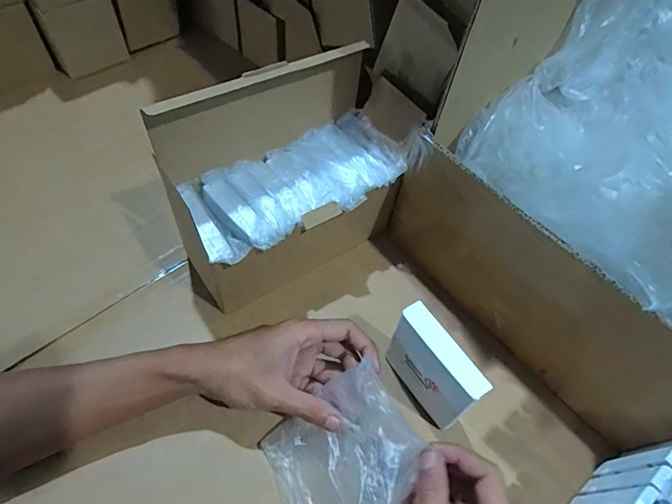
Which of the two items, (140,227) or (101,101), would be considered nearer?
(140,227)

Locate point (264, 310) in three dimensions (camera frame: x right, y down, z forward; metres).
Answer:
(-0.075, 0.061, 0.439)

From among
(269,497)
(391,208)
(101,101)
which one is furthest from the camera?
(101,101)

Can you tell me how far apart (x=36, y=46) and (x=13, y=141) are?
6.26 inches

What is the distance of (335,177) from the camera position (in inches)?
15.81

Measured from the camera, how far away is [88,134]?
52.3 cm

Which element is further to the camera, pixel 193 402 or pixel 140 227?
pixel 140 227

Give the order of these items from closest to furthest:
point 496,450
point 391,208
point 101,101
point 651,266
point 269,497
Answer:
point 651,266
point 269,497
point 496,450
point 391,208
point 101,101

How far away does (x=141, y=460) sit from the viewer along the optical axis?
0.340 m

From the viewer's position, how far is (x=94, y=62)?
0.656 meters

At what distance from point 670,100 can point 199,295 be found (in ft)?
1.546

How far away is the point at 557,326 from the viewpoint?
0.361 m

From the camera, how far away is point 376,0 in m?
0.412

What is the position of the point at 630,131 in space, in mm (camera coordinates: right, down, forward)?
(234, -96, 341)

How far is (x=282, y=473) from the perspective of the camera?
34.0 centimetres

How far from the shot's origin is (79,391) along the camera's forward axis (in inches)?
12.07

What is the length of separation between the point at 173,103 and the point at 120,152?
26.3cm

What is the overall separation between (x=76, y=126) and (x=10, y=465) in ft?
1.300

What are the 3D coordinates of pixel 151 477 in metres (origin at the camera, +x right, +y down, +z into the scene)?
(-0.149, 0.182, 0.334)

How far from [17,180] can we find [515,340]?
0.599 meters

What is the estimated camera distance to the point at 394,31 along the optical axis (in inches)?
17.05

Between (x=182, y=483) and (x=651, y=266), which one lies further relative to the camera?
(x=182, y=483)

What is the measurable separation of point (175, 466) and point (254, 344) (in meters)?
0.123
